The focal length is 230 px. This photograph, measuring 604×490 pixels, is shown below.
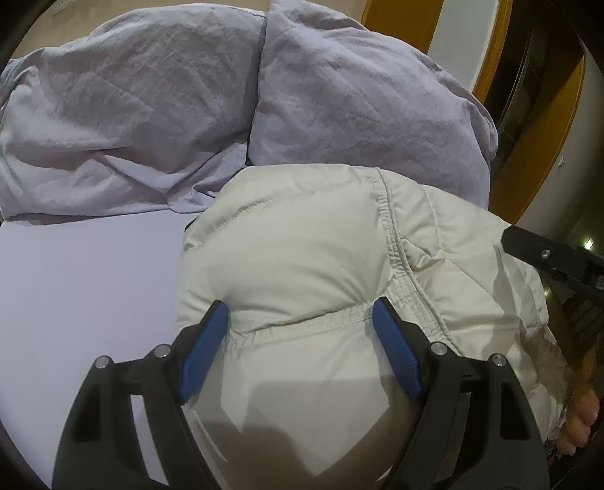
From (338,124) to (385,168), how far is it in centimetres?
9.8

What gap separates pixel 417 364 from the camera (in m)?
0.067

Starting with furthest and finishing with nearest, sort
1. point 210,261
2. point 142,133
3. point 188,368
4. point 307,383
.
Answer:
point 142,133
point 210,261
point 307,383
point 188,368

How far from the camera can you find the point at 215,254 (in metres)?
0.113

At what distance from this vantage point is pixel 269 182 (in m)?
0.124

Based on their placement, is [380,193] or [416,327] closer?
[416,327]

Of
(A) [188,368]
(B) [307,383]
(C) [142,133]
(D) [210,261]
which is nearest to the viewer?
(A) [188,368]

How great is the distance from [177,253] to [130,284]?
2.79 inches

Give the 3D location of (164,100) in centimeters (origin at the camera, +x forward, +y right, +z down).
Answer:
(21.9, -17.8, -18.9)

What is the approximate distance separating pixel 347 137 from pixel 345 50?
5.42 inches

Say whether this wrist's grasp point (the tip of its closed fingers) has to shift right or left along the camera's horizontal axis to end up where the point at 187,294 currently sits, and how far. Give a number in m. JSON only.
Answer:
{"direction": "left", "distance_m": 0.062}

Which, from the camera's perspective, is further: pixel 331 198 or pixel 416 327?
pixel 331 198

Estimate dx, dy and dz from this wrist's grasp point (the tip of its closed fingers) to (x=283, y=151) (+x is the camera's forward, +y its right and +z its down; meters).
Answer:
(0.182, -0.025, -0.170)

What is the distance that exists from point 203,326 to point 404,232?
0.382 feet

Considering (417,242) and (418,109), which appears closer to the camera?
(417,242)

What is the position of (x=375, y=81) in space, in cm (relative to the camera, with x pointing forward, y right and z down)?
(24.9, 10.2, -22.7)

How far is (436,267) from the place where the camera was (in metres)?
0.127

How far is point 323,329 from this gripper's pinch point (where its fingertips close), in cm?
2.9

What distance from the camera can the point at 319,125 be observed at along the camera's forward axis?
11.13 inches

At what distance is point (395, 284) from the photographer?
0.119 m

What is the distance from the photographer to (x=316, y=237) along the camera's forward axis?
0.110 meters

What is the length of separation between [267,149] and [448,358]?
330 millimetres

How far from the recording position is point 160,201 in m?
0.299

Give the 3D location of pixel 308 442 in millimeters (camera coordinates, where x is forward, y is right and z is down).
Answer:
(73, 3, 84)

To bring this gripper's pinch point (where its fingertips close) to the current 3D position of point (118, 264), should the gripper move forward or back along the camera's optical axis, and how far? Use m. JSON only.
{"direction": "forward", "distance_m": 0.085}

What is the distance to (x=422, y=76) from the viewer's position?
0.266 meters

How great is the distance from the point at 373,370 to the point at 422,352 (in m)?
0.029
